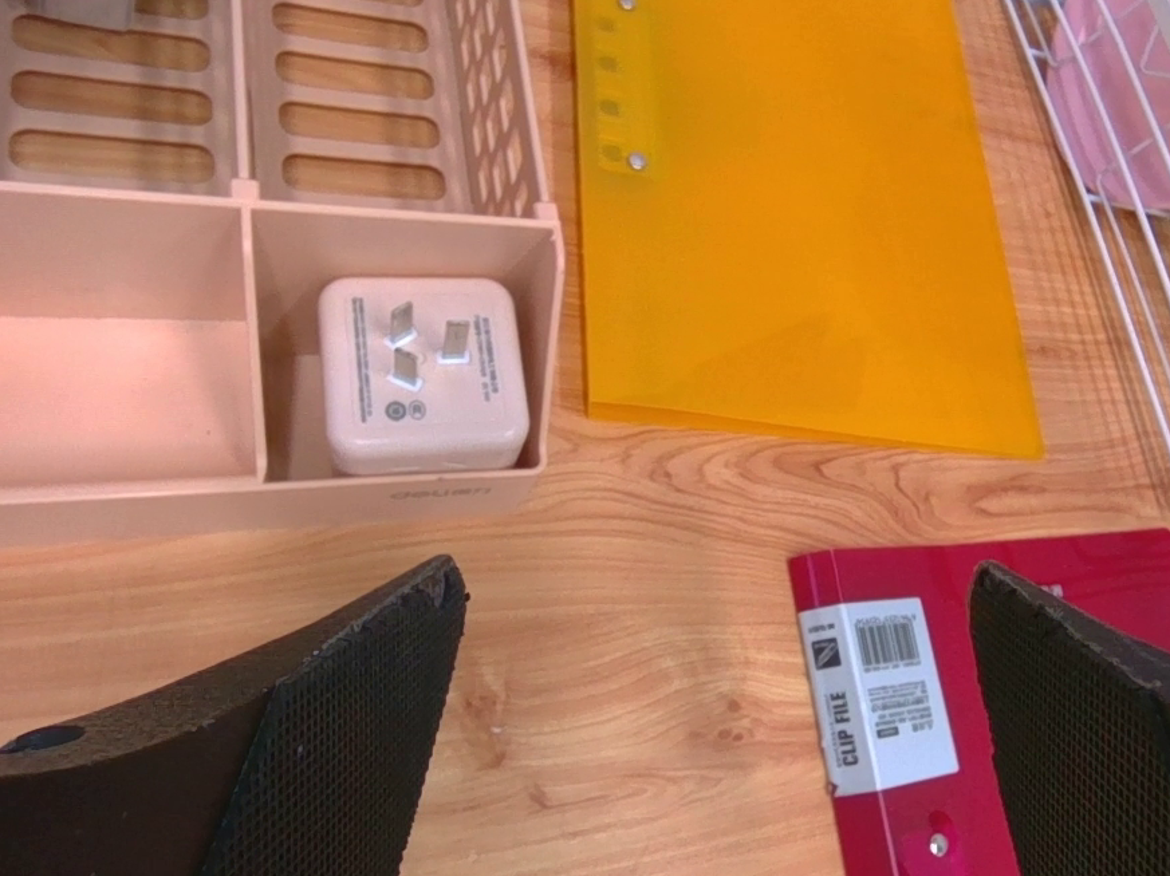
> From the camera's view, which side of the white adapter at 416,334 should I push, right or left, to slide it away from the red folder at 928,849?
right
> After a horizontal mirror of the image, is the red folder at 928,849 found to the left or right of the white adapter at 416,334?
left
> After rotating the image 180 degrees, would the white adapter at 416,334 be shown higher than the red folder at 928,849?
no
